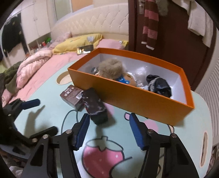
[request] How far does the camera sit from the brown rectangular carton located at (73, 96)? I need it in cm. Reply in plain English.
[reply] Along the camera's viewing axis, the brown rectangular carton located at (73, 96) is 16.4 centimeters out.
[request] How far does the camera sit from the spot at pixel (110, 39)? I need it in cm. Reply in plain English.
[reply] Along the camera's viewing axis, the spot at pixel (110, 39) is 71.2 centimeters out.
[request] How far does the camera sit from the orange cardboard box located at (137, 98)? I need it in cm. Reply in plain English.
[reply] Along the camera's viewing axis, the orange cardboard box located at (137, 98) is 12.0 centimeters out.
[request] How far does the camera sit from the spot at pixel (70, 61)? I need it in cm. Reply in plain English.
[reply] Along the camera's viewing axis, the spot at pixel (70, 61) is 57.9 centimeters out.
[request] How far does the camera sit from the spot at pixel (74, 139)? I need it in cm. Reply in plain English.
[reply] Along the camera's viewing axis, the spot at pixel (74, 139) is 6.6 centimeters out.
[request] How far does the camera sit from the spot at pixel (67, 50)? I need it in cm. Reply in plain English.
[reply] Along the camera's viewing axis, the spot at pixel (67, 50) is 72.7 centimeters out.
